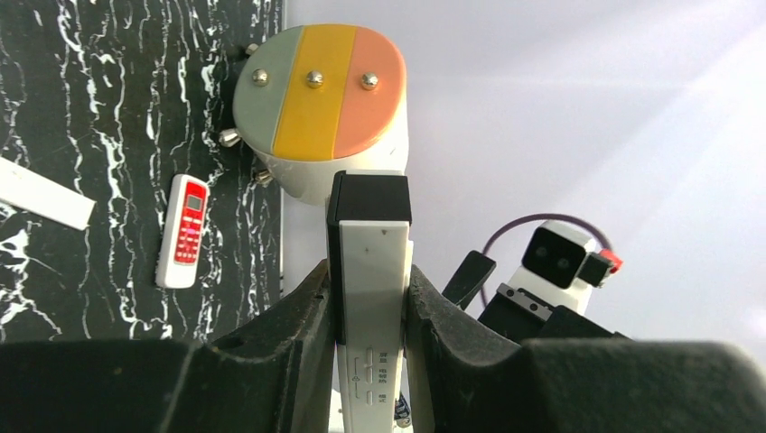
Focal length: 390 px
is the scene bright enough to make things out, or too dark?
It's bright enough to make things out clearly.
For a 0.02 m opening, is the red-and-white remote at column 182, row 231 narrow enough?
no
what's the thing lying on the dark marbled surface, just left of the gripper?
It's a small remote control with a keypad.
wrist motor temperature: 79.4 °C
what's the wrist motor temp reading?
79.4 °C
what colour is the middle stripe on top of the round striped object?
The middle stripe is yellow.
